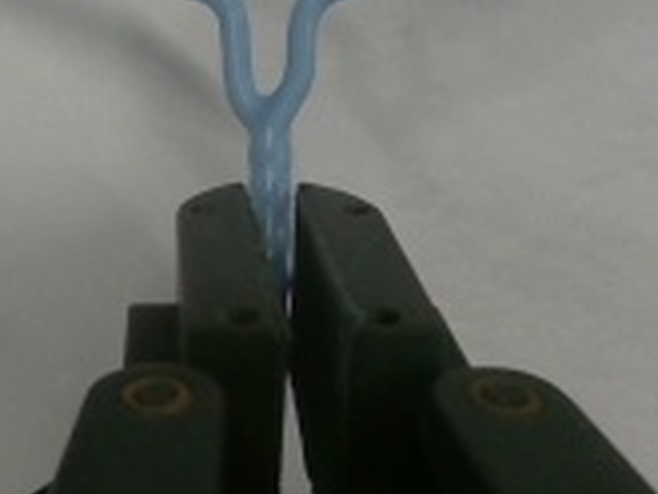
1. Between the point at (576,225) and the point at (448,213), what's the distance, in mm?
21
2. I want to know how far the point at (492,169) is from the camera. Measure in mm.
153
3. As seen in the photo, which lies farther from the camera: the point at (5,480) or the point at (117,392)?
point at (5,480)
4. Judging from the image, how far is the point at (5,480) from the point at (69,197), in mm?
50
